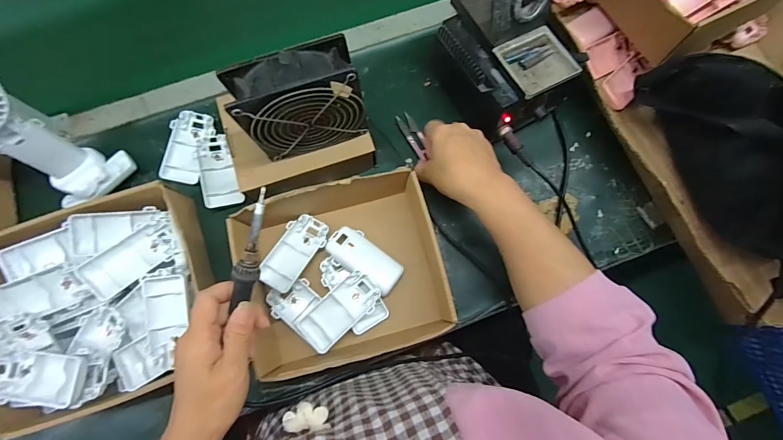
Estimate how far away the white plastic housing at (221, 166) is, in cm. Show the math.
Edge pixels: (209, 137), (226, 206)
Real size: about 9.2 cm
Size in pixels = sqrt((226 - 209)^2 + (206 - 137)^2) = 71 px
Focal length: about 360 px
Depth = focal length * real size / size in pixels = 360 * 9.2 / 71 = 46.6 cm
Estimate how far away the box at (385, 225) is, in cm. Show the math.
Edge pixels: (252, 348), (453, 298)
Real size: about 23.5 cm
Size in pixels = sqrt((453 - 252)^2 + (348 - 298)^2) = 207 px
Depth = focal length * real size / size in pixels = 360 * 23.5 / 207 = 40.9 cm
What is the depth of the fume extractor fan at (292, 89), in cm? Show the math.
Edge pixels: (226, 112), (357, 71)
Real size: about 14.0 cm
Size in pixels = sqrt((357 - 226)^2 + (112 - 71)^2) = 137 px
Depth = focal length * real size / size in pixels = 360 * 14.0 / 137 = 36.8 cm
